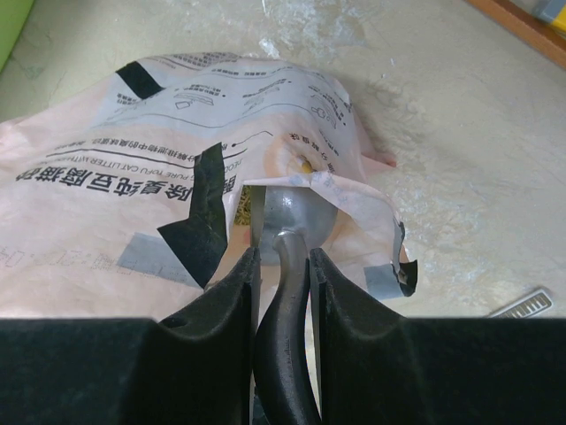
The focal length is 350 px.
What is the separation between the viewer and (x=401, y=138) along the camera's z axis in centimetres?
31.8

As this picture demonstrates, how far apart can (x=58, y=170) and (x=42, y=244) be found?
0.142 feet

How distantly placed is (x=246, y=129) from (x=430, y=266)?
26.8 centimetres

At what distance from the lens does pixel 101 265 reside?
5.14 inches

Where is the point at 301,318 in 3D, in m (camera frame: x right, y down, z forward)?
(0.004, 0.033, 0.113)

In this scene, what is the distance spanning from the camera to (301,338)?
0.107m

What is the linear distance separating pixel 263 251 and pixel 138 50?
0.289 metres

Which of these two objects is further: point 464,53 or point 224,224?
point 464,53

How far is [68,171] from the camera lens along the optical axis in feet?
0.534

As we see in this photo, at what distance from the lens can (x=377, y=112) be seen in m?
0.314

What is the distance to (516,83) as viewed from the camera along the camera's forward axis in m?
0.282

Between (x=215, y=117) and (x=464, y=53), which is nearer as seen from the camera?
(x=215, y=117)

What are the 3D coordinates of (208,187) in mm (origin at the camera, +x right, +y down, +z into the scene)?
(-37, -14, 159)

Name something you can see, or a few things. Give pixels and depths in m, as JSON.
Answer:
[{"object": "silver scoop bowl", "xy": [296, 212], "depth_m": 0.155}]

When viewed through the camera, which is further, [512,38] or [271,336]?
[512,38]

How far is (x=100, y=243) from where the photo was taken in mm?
138

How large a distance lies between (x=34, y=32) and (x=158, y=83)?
0.229 m

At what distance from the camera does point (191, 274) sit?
135 mm
